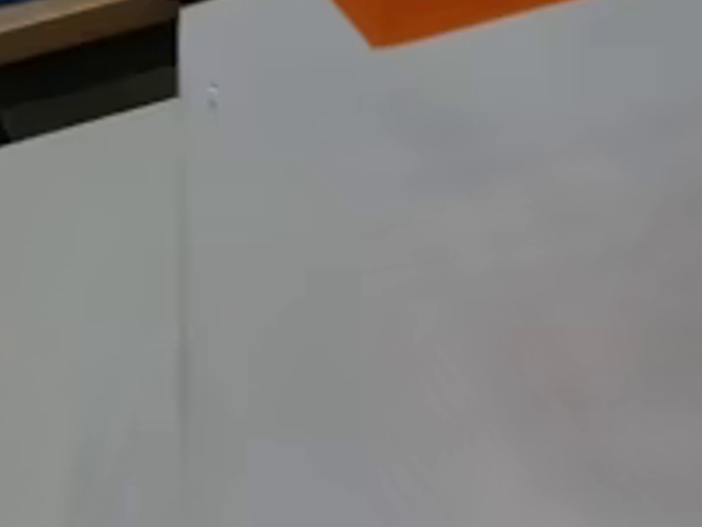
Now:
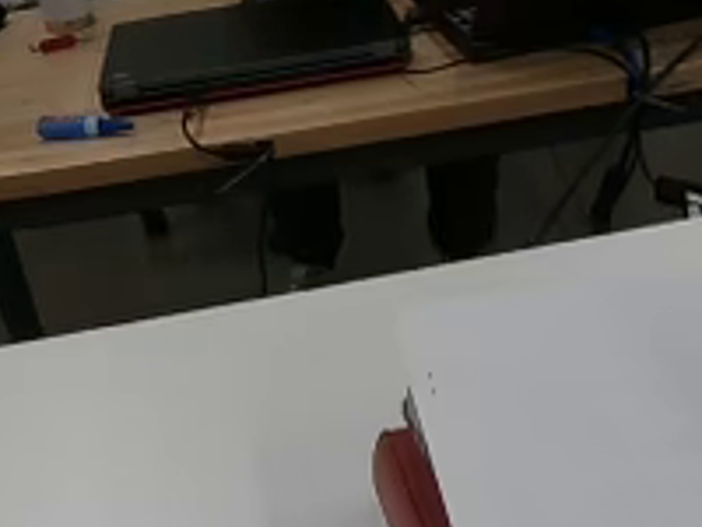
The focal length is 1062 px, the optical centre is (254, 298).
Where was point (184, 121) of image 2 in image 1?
out of view
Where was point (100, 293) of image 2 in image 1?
hidden
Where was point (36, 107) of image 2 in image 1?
out of view
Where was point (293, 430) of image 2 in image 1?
[139, 255]
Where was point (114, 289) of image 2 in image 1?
hidden
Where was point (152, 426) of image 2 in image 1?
out of view
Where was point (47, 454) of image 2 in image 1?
out of view
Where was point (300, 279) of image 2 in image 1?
hidden
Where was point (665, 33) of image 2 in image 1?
out of view
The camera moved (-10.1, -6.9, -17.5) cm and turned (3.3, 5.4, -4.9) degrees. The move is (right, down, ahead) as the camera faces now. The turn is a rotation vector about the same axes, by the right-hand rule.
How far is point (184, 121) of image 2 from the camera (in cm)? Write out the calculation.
Same point in image 1: out of view, so can't triangulate
Depth by eye: about 118.7 cm
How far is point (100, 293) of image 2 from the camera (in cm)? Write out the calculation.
Same point in image 1: hidden, so can't triangulate
Depth by eye: about 220.1 cm
